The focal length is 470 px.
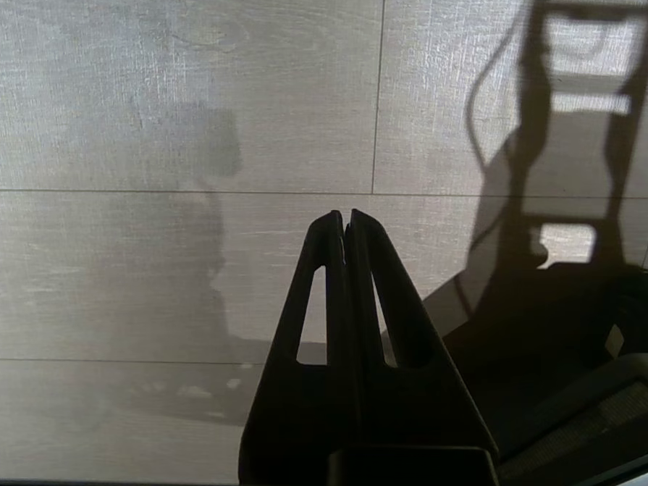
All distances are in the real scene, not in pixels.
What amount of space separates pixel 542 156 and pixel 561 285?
0.140 meters

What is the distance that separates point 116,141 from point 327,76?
203 millimetres

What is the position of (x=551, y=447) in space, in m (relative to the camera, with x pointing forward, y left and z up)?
(0.313, -0.148, -0.134)

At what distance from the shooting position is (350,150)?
0.439 m

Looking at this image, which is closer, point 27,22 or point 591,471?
point 591,471

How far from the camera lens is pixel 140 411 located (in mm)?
544

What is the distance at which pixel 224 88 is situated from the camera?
41.6 centimetres

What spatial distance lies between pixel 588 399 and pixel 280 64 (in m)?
0.349

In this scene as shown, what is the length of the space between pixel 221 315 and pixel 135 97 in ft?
0.758

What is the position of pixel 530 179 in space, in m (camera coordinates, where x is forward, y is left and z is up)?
(0.454, -0.194, 0.060)

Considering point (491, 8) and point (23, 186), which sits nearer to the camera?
point (491, 8)

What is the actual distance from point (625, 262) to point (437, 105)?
10.04 inches

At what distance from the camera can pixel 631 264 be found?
0.488 metres

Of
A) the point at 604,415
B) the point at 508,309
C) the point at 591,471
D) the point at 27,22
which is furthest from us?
the point at 508,309

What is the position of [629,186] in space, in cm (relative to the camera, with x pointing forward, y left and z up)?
(45.8, -28.9, 5.4)

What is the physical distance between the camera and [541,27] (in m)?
0.406

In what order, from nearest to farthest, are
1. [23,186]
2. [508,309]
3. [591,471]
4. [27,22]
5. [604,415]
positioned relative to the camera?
[591,471]
[604,415]
[27,22]
[23,186]
[508,309]

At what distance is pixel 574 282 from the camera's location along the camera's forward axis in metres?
0.494

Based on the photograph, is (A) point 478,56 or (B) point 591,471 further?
(A) point 478,56

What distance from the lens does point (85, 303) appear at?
1.605ft

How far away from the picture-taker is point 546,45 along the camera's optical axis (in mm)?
411

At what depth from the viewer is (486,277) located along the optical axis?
1.605 ft

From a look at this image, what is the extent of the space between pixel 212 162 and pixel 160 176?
0.172ft
